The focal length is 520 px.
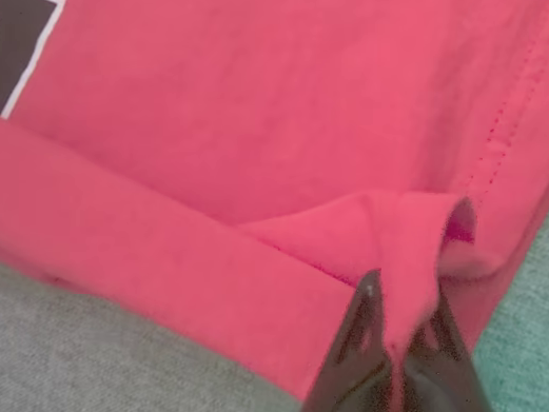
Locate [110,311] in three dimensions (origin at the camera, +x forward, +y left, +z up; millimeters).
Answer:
(146, 42, -28)

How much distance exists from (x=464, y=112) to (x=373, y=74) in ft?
0.08

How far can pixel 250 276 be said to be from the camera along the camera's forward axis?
0.12 meters

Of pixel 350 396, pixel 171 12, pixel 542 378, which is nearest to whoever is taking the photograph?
pixel 350 396

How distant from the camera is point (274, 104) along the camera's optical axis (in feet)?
0.45

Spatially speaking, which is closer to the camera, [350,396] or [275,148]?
[350,396]

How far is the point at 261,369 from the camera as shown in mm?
116

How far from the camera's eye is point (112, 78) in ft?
0.51

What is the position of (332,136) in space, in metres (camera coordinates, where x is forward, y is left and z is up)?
(0.129, -0.014, 0.017)

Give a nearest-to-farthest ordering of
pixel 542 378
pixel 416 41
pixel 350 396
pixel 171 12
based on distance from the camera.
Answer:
1. pixel 350 396
2. pixel 542 378
3. pixel 416 41
4. pixel 171 12

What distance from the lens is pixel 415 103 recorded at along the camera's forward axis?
0.12 metres

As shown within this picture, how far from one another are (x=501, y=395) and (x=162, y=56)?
121mm

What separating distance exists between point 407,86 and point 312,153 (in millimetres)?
28

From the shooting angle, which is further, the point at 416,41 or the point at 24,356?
the point at 24,356

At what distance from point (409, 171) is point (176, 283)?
6.1cm

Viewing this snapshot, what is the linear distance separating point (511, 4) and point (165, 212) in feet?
0.32

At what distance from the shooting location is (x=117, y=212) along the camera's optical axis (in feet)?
0.45

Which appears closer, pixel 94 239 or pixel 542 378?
pixel 542 378

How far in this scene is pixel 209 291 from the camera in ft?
0.41

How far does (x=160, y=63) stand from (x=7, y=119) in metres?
0.04

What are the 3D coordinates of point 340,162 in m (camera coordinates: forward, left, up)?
(0.127, -0.016, 0.011)

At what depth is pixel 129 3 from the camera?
156mm

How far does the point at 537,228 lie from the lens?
0.356 ft
